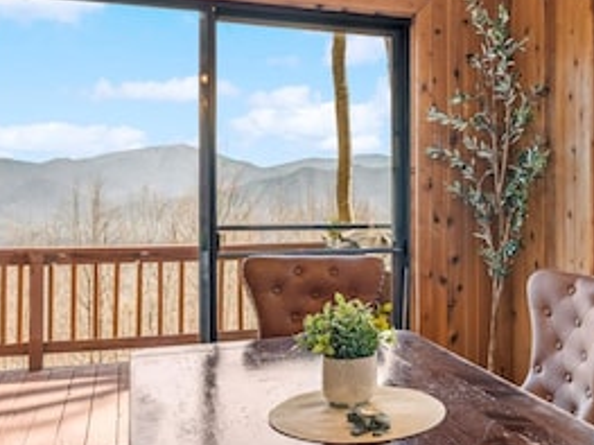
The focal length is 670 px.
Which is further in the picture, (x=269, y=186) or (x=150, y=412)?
(x=269, y=186)

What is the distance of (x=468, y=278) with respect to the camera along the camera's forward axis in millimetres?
3730

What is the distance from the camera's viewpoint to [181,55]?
3.63 meters

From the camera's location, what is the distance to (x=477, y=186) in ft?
11.8

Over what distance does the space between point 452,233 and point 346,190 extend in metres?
0.65

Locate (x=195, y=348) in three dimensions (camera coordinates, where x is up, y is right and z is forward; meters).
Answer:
(-0.43, -0.33, 2.40)

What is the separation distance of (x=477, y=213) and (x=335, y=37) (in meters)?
1.25

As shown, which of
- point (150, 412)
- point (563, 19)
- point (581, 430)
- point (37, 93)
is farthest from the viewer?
point (37, 93)

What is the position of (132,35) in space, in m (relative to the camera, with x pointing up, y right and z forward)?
(1.06, -0.89, 3.91)

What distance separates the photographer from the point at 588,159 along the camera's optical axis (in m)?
3.11

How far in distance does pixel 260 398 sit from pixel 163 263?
11.3ft

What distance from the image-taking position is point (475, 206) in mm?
3528

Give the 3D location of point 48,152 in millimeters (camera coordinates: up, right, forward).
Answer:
(408, -1368, 4082)

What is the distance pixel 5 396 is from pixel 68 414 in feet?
2.13

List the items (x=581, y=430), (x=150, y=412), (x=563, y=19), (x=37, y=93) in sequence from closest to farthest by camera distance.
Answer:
(x=581, y=430) → (x=150, y=412) → (x=563, y=19) → (x=37, y=93)

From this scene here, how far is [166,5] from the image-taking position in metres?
3.40

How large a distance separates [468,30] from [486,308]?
5.25 feet

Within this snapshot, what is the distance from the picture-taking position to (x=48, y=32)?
3.81 meters

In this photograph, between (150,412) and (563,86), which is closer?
(150,412)

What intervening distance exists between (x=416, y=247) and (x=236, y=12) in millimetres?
1561

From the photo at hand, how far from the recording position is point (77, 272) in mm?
5125

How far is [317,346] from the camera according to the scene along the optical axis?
161 cm
